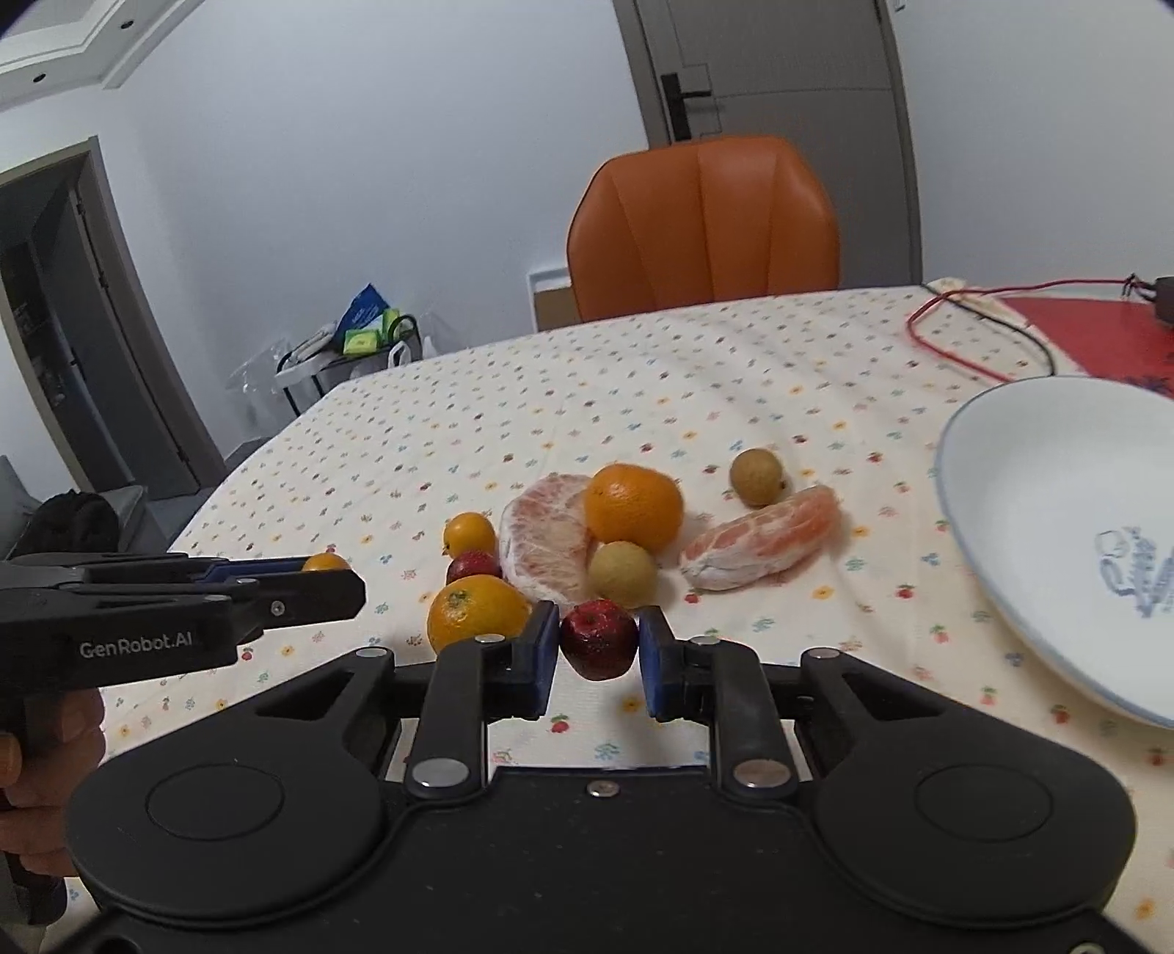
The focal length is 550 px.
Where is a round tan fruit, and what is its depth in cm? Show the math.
Position in the image: (621, 571)
Edge pixels: (588, 575), (657, 575)
Size in the image = 657 - 588 = 69 px
Actual size ≈ 2.7 cm
Depth = focal length * actual size / size in the image = 550 * 2.7 / 69 = 21.5 cm
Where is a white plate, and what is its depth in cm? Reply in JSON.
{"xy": [1054, 472], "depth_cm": 19.7}
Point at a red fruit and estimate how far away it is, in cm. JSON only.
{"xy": [475, 561], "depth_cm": 23.2}
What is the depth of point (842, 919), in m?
0.03
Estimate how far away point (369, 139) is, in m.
1.60
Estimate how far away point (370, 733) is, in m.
0.07
